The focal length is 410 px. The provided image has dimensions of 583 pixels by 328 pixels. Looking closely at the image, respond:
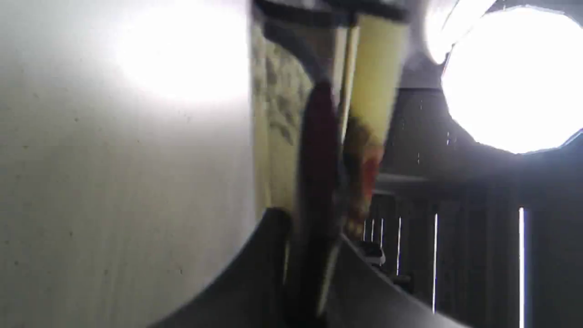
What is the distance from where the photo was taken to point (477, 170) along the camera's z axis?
4773mm

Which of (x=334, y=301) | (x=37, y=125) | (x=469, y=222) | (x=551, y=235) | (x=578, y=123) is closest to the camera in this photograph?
(x=334, y=301)

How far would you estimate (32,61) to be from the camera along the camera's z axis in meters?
0.149

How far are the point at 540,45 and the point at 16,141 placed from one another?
3.057 m

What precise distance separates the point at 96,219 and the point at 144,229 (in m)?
0.057

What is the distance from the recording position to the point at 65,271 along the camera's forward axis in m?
0.180

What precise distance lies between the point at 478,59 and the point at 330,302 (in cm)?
307.2

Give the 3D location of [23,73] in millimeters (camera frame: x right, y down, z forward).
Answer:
(-93, -23, 145)

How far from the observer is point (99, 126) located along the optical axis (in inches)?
7.76

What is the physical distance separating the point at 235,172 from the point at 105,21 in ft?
1.058

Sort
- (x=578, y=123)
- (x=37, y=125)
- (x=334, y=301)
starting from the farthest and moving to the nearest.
(x=578, y=123), (x=37, y=125), (x=334, y=301)

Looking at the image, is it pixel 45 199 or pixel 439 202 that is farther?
pixel 439 202

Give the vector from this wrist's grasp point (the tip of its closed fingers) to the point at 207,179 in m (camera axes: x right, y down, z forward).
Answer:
(-0.076, 0.008, 0.262)

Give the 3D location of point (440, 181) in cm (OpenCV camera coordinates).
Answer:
(194.4, 52.1, 522.3)

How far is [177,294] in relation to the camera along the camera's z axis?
328mm

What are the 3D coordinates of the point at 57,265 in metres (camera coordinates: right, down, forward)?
(-0.097, 0.053, 0.175)

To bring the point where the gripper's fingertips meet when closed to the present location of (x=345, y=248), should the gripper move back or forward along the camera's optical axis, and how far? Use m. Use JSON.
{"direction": "back", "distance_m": 0.031}

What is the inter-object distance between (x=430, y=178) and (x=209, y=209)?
5.275m

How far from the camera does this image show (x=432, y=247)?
5.216m

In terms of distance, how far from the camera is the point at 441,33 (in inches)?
105.12

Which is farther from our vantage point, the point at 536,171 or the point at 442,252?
the point at 442,252

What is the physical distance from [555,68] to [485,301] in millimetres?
2869

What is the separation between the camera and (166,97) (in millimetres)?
273

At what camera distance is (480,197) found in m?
4.728

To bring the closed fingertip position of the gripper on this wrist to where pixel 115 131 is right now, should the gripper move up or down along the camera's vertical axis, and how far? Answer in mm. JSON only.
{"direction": "up", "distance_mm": 34}

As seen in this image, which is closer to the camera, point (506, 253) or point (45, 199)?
point (45, 199)

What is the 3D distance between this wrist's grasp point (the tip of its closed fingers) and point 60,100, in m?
0.113
